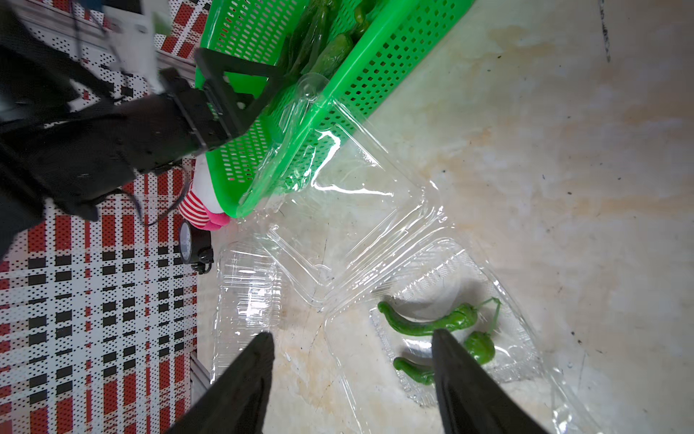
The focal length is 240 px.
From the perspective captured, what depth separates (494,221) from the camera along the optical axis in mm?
197

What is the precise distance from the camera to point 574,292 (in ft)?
0.543

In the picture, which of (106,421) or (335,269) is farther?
(106,421)

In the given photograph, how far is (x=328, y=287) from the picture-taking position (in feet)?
1.052

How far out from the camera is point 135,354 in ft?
1.990

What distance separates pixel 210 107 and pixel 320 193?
0.154 meters

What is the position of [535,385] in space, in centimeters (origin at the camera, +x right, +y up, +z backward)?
(13.9, -11.8, -17.9)

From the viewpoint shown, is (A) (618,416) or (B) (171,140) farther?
(B) (171,140)

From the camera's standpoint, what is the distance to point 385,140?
264 millimetres

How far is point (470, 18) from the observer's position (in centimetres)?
20.8

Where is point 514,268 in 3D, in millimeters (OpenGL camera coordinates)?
(129, -39, -188)

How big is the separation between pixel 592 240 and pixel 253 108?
28.6 centimetres

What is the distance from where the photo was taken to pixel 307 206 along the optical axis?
0.351 meters

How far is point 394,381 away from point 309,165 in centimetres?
23.8

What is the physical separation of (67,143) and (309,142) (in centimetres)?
18.5

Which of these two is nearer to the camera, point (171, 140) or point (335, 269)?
point (171, 140)

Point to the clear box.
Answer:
(431,285)

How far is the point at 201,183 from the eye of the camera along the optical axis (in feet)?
1.368
